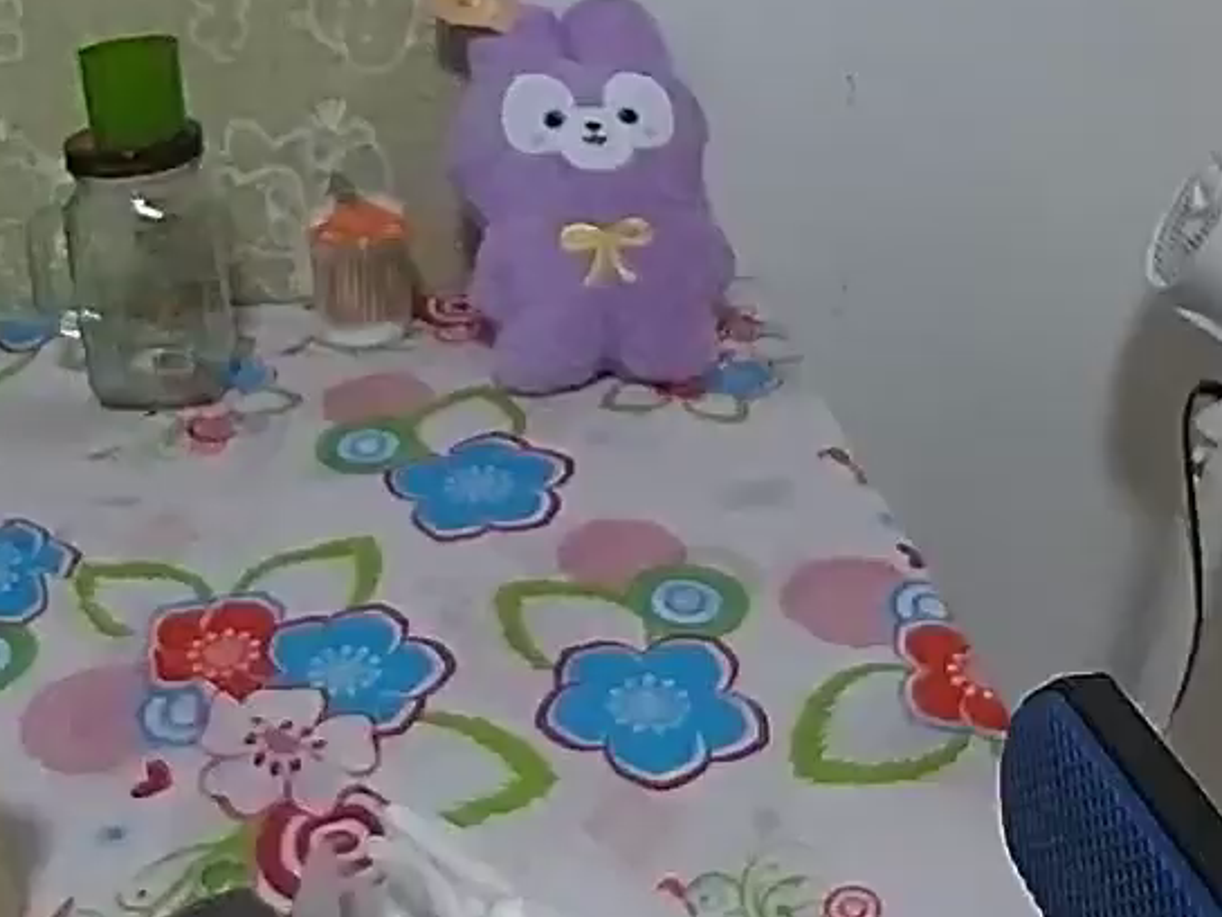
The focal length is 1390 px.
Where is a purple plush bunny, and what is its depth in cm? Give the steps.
Pixel: (578, 153)
Opposite edges: (476, 216), (704, 179)
Size in the image = √((704 − 476)² + (216 − 179)²) = 231 px
Actual size ≈ 12.3 cm
Depth = focal length × actual size / size in the image = 1390 × 12.3 / 231 = 74.0 cm
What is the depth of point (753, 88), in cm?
81.1
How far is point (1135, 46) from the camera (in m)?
0.81
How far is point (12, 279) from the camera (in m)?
0.84
